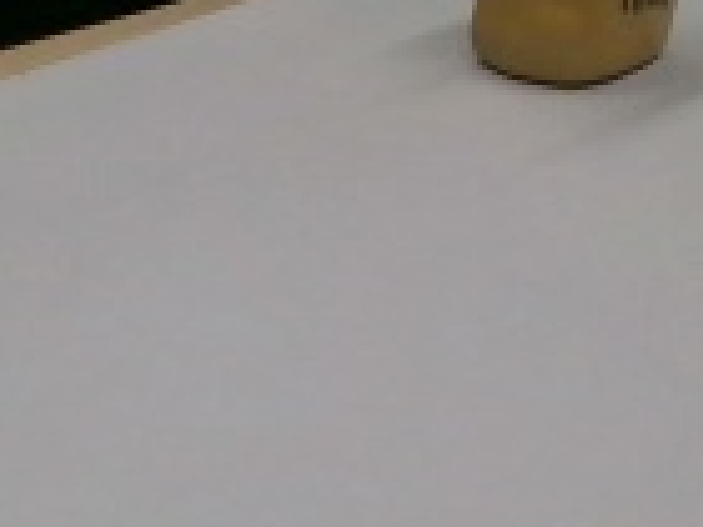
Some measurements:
distance camera to the spot at [17, 17] - 1315 mm.
the spot at [123, 373] observed depth - 275 mm.
the spot at [369, 92] vs the spot at [534, 494] closest - The spot at [534, 494].
distance from camera to the spot at [414, 122] - 427 mm.
the spot at [168, 424] distance from the spot at [123, 373] - 25 mm.
less depth (the spot at [168, 424] vs the spot at [434, 273]) - The spot at [168, 424].
